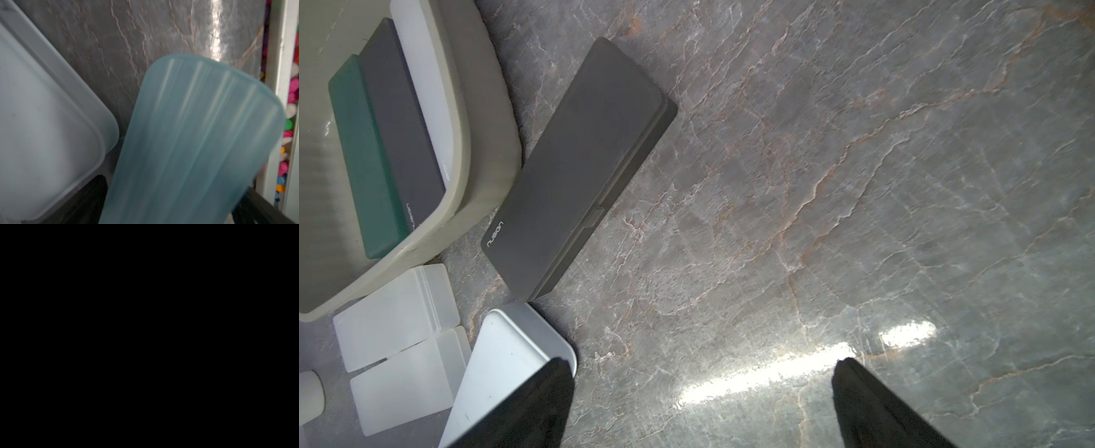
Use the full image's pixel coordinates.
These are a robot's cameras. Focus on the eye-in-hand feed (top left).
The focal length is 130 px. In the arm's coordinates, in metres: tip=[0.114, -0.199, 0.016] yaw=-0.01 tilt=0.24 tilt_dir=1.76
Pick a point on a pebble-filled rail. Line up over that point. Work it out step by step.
Pebble-filled rail: at (293, 97)
Where the gripper would land: (164, 173)
Error right in the image ≈ 0.091 m
Error up in the image ≈ 0.058 m
Image right, in the arm's axes = (cos(yaw), sin(yaw)) = (cos(-0.01), sin(-0.01)) = (1.000, -0.010)
Image up, in the arm's axes = (-sin(yaw), cos(yaw)) = (0.010, 1.000)
Move = error right × image right + error up × image up = 0.091 × (1.000, -0.010) + 0.058 × (0.010, 1.000) = (0.092, 0.057) m
Target = tip + move = (0.114, -0.199) + (0.092, 0.057) = (0.206, -0.142) m
Length of the move = √(0.092² + 0.057²) = 0.108 m
Lined up before the move (within 0.02 m)? 0.108 ≥ 0.02, so no
